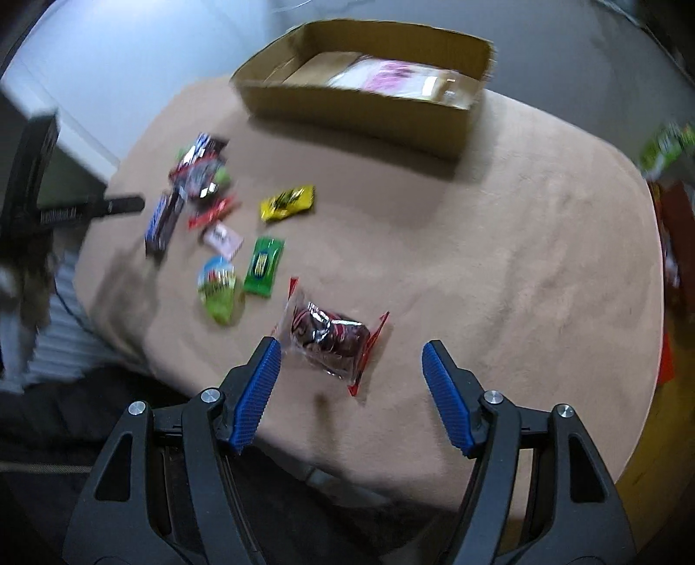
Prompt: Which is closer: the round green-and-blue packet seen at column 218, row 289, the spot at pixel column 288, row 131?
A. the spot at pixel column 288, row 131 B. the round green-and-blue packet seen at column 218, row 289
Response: B

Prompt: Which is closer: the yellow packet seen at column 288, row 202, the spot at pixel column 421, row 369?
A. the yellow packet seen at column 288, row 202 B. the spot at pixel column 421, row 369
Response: B

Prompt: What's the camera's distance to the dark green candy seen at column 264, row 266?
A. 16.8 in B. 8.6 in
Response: B

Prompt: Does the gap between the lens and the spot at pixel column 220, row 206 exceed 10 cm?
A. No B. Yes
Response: B

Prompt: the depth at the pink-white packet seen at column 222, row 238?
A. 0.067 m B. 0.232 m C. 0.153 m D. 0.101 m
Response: B

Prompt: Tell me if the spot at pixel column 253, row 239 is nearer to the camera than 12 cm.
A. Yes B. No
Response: B

